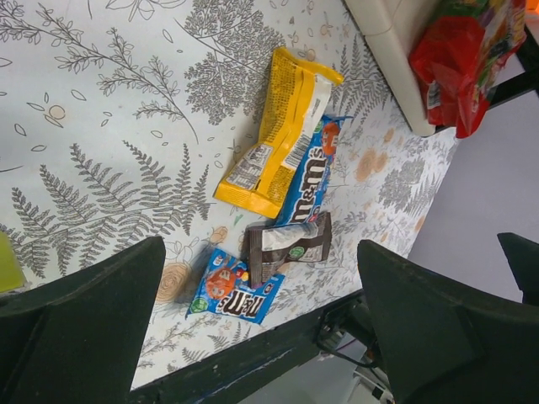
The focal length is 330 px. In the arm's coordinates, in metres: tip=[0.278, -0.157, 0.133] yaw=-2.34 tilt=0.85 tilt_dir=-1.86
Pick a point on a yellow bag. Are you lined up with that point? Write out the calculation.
Yellow bag: at (255, 185)
Spot straight below the gripper: (140, 171)
Offset right in the picture ≈ 0.087 m
Offset up in the picture ≈ -0.034 m
Picture right, in the arm's axes = (cos(yaw), sin(yaw)) = (cos(-2.34), sin(-2.34)) = (-0.696, -0.718)
Picture up, in the arm's axes = (-sin(yaw), cos(yaw)) = (0.718, -0.696)
Move = offset right × picture right + offset up × picture up = 0.087 × (-0.696, -0.718) + (-0.034) × (0.718, -0.696) = (-0.085, -0.039) m
Target = tip + move = (0.278, -0.157) + (-0.085, -0.039) = (0.193, -0.196) m
Distance to move = √((-0.085)² + (-0.039)²) = 0.094 m
Lined up (within 0.02 m)? 0.094 ≥ 0.02, so no
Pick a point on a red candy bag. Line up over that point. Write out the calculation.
Red candy bag: at (470, 38)
Spot straight below the gripper: (140, 171)
Offset right in the picture ≈ 0.293 m
Offset up in the picture ≈ 0.073 m
Picture right, in the arm's axes = (cos(yaw), sin(yaw)) = (cos(-2.34), sin(-2.34)) = (-0.696, -0.718)
Picture up, in the arm's axes = (-sin(yaw), cos(yaw)) = (0.718, -0.696)
Move = offset right × picture right + offset up × picture up = 0.293 × (-0.696, -0.718) + 0.073 × (0.718, -0.696) = (-0.152, -0.261) m
Target = tip + move = (0.278, -0.157) + (-0.152, -0.261) = (0.126, -0.418) m
Distance to move = √((-0.152)² + (-0.261)²) = 0.302 m
Already lined up (within 0.02 m)? 0.302 ≥ 0.02, so no
